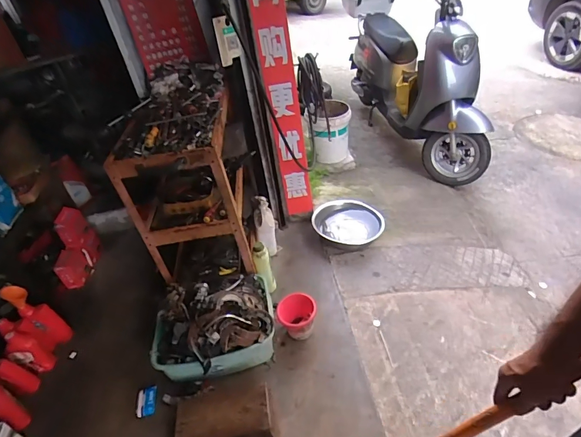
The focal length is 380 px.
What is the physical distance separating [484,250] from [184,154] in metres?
1.665

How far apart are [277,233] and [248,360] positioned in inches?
33.66

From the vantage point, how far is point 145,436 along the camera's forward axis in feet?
4.382

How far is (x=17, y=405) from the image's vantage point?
1.455 m

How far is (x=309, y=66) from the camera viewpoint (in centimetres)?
194.8

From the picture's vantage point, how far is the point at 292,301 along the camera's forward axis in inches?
60.13

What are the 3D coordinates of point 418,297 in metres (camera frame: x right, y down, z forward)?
(0.569, 0.345, 1.673)

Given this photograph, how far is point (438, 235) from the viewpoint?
2.124 metres

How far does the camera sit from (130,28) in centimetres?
167.9

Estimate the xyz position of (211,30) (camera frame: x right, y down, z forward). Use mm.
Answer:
(-333, -794, 1570)

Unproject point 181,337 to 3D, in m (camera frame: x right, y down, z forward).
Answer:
(-0.379, 0.414, 1.362)

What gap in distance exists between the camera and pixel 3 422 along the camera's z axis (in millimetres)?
1354

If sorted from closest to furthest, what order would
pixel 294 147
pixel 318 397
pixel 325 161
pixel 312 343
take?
pixel 318 397
pixel 312 343
pixel 294 147
pixel 325 161

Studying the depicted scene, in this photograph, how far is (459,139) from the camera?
2520 millimetres

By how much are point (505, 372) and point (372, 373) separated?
95.8 centimetres

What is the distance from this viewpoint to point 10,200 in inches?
67.62

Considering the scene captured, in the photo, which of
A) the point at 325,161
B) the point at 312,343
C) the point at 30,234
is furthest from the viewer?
the point at 325,161

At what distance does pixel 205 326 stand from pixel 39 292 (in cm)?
102.7

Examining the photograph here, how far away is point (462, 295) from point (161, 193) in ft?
4.611

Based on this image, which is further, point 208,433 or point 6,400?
point 6,400

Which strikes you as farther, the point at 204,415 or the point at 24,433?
the point at 24,433

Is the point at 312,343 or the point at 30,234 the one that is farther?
the point at 30,234

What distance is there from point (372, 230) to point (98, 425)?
1387 mm
